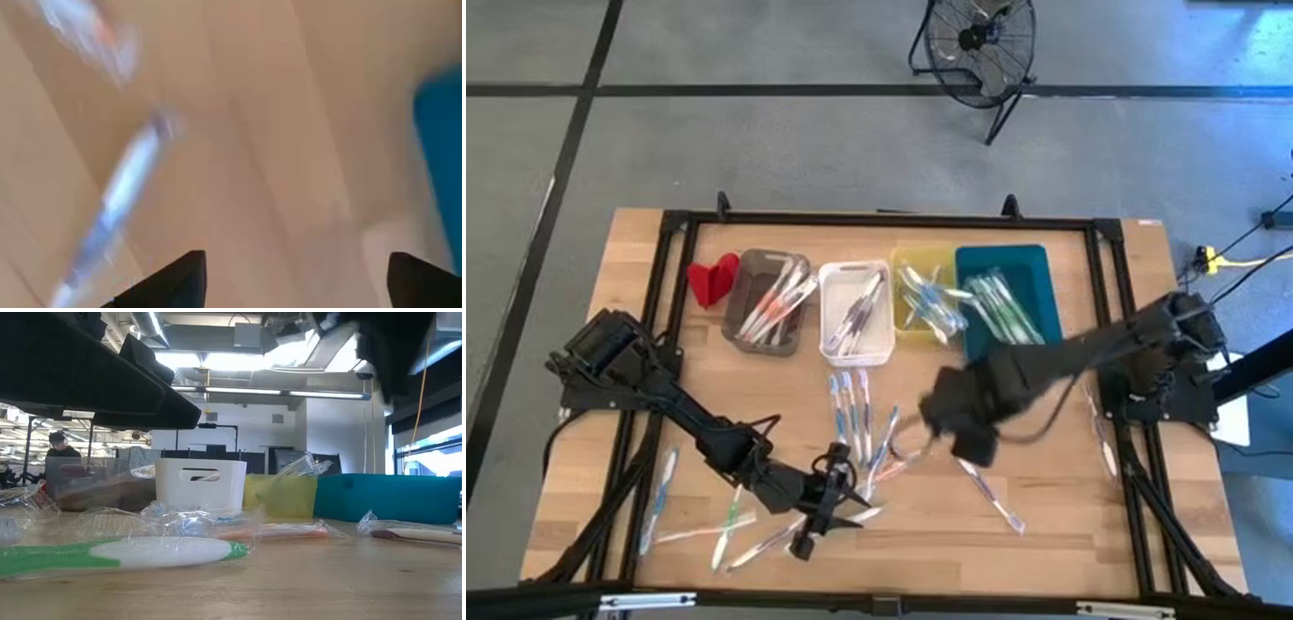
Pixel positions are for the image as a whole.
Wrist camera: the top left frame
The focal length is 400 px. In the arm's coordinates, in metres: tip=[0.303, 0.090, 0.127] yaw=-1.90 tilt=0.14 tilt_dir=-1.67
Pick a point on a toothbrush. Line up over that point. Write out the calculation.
Toothbrush: at (114, 204)
Spot straight below the gripper: (252, 158)
Gap right in the image ≈ -0.081 m
Gap up in the image ≈ -0.022 m
Image right, in the arm's axes = (cos(yaw), sin(yaw)) = (cos(-1.90), sin(-1.90)) = (-0.323, -0.946)
Image up, in the arm's axes = (-sin(yaw), cos(yaw)) = (0.946, -0.323)
Move = gap right × image right + gap up × image up = -0.081 × (-0.323, -0.946) + (-0.022) × (0.946, -0.323) = (0.005, 0.084) m
New position = tip + move = (0.303, 0.090) + (0.005, 0.084) = (0.308, 0.174) m
Distance to move = √(0.005² + 0.084²) = 0.084 m
Lined up before moving (within 0.02 m)? 0.084 ≥ 0.02, so no
